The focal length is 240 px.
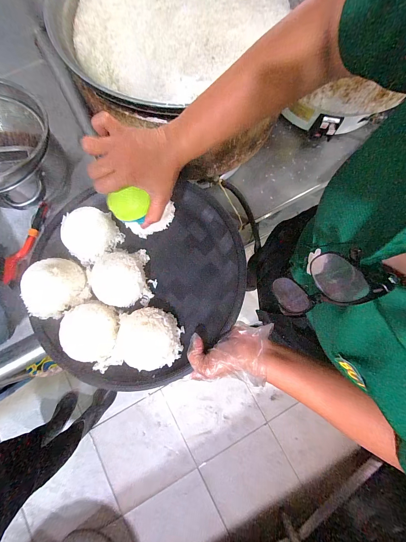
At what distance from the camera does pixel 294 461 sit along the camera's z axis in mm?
1184

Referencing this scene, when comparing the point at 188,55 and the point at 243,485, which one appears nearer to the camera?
the point at 188,55

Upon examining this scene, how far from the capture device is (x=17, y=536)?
3.802 feet

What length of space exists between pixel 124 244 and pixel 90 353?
179mm

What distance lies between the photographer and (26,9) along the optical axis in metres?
0.51

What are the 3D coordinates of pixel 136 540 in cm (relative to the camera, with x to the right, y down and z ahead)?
(-33.4, 134.9, 118.2)

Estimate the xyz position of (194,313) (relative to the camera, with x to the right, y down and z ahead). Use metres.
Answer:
(-0.014, 0.067, 0.372)

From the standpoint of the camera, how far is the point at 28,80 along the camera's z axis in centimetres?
58.9

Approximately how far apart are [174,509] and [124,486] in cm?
28.0

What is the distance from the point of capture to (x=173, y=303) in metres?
0.38

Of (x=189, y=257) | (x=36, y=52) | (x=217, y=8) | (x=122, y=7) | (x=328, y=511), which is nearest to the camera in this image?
(x=189, y=257)

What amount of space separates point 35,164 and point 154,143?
26.0 cm

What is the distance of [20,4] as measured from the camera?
49.8 centimetres

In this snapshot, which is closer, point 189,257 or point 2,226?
point 189,257

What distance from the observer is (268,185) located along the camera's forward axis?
749 millimetres

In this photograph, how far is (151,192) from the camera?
323mm

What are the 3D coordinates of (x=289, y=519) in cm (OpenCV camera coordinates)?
(38.8, 110.9, 105.6)

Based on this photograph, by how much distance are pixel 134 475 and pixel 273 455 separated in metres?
0.72

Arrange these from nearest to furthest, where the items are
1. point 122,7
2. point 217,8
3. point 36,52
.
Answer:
point 217,8 < point 122,7 < point 36,52

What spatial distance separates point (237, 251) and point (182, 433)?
1.22 m

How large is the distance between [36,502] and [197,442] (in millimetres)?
876

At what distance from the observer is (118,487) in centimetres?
121.7

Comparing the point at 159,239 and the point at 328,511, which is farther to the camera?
the point at 328,511
